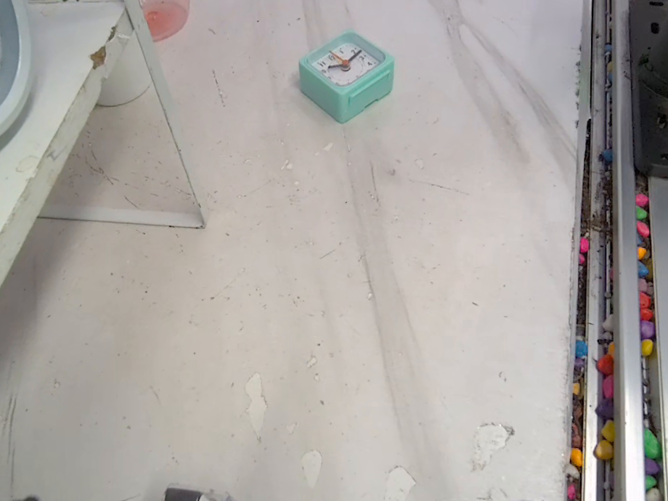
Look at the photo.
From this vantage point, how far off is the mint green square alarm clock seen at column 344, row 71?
41.3 centimeters.
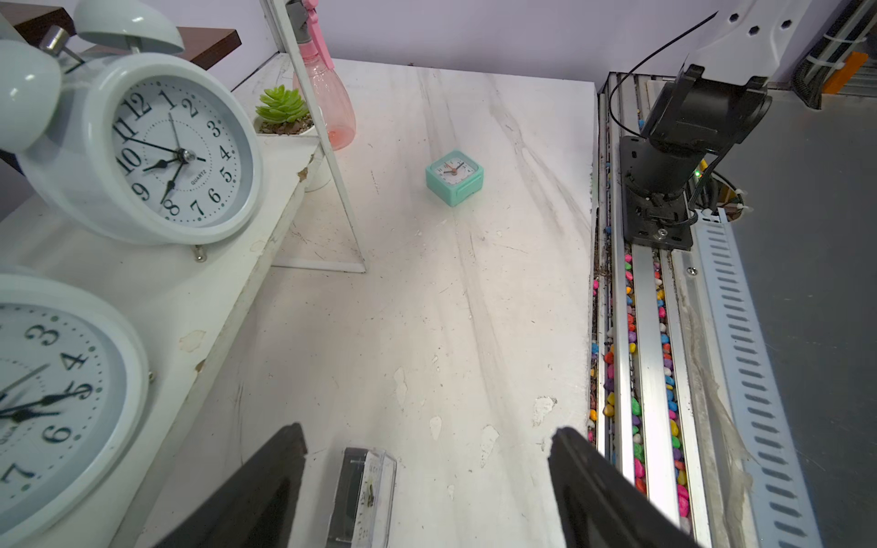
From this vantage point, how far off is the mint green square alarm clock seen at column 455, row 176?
42.1 centimeters.
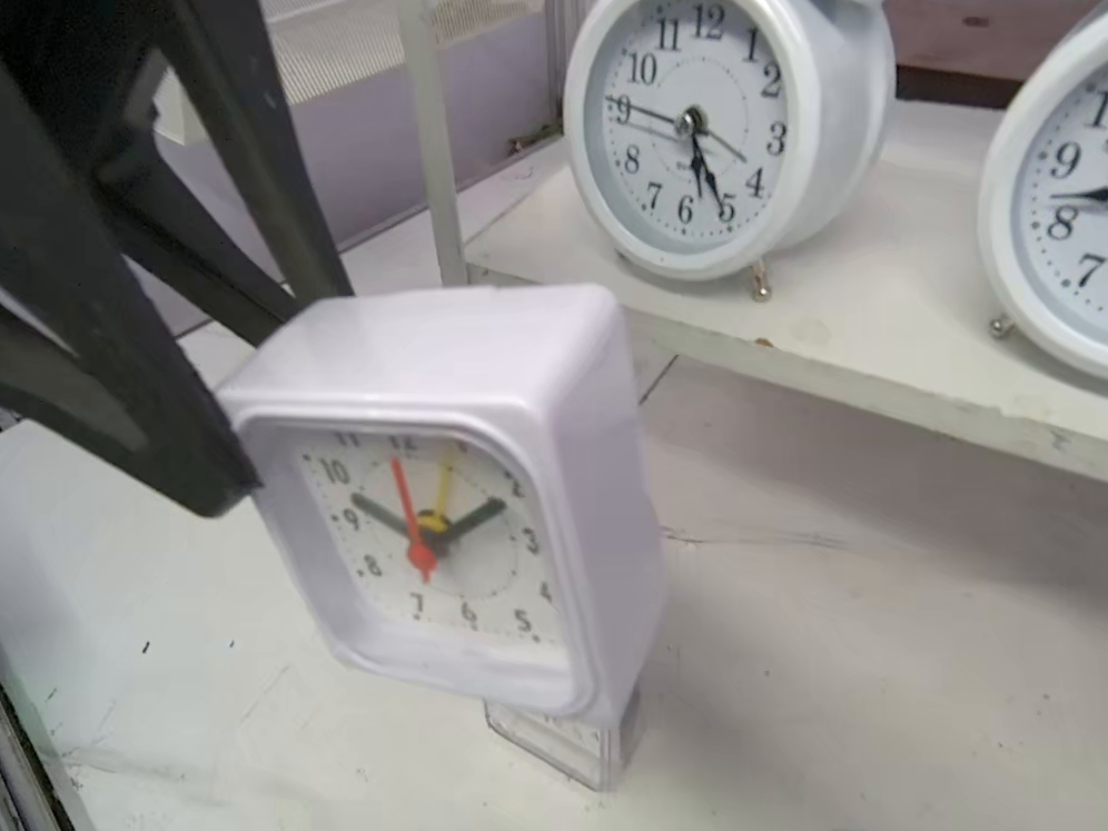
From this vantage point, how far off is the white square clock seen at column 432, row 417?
9.5 centimeters.
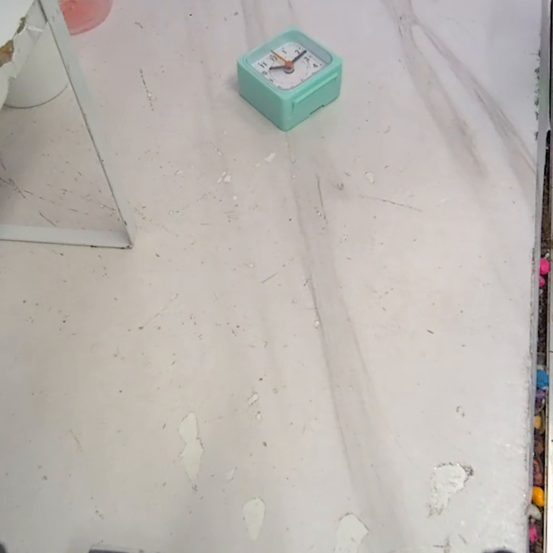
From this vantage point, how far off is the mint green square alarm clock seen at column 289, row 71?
40.9 centimeters.
